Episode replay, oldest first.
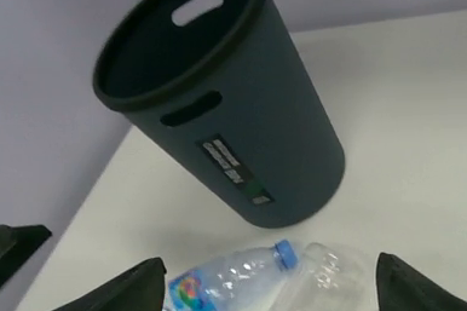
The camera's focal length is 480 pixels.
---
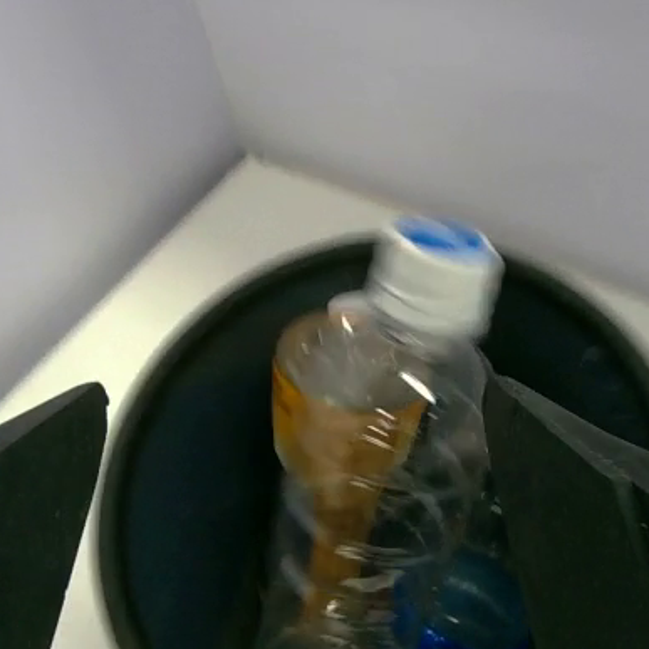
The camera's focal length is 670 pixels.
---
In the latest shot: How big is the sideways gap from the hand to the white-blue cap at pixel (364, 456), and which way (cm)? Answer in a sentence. The side-to-side move that centers the gripper on the white-blue cap at pixel (364, 456) is 2.4 cm right.
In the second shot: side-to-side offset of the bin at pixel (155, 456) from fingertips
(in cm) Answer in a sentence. Relative to the jaws, the side-to-side position of the bin at pixel (155, 456) is 5.7 cm left.
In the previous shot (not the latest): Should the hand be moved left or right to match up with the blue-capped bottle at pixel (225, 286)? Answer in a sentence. Compared with the jaws, the blue-capped bottle at pixel (225, 286) is off to the left.
